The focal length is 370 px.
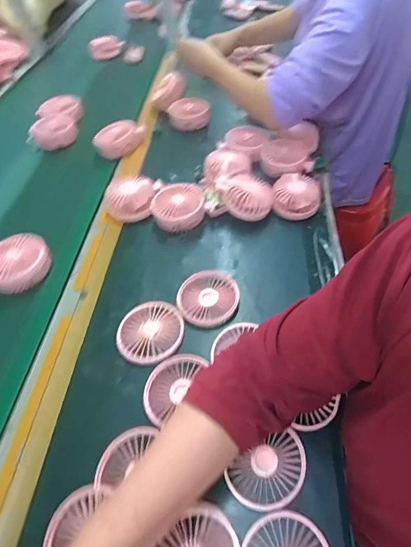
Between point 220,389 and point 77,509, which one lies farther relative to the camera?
point 77,509

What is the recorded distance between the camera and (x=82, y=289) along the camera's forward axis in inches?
23.08

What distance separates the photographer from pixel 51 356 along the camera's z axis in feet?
1.741

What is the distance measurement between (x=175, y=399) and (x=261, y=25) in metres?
0.966

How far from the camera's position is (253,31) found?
3.168 feet

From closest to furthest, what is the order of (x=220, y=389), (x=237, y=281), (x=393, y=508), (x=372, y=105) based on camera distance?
(x=393, y=508) < (x=220, y=389) < (x=237, y=281) < (x=372, y=105)

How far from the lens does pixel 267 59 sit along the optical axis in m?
1.024

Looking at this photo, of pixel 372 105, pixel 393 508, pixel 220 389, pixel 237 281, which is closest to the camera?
pixel 393 508

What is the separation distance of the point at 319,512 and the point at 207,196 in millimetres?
493

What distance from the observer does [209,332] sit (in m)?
0.533

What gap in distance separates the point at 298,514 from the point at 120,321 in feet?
1.043

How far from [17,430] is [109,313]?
0.540 feet

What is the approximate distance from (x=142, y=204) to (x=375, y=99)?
1.792 ft

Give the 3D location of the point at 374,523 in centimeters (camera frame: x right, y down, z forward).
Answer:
(13.5, 19.8, 29.6)

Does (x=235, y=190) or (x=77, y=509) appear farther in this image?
(x=235, y=190)

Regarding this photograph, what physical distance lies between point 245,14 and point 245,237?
1.077 m

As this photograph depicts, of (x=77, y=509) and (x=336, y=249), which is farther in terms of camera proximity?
(x=336, y=249)

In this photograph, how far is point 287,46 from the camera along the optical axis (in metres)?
0.965

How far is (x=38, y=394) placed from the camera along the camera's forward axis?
496 mm

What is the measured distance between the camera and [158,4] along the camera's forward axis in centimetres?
130.0

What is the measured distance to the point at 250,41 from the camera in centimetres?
99.4

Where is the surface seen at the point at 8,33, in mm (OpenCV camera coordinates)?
(-599, -744, 1187)

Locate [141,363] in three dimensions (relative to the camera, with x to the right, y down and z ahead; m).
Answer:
(-0.080, 0.114, 0.506)
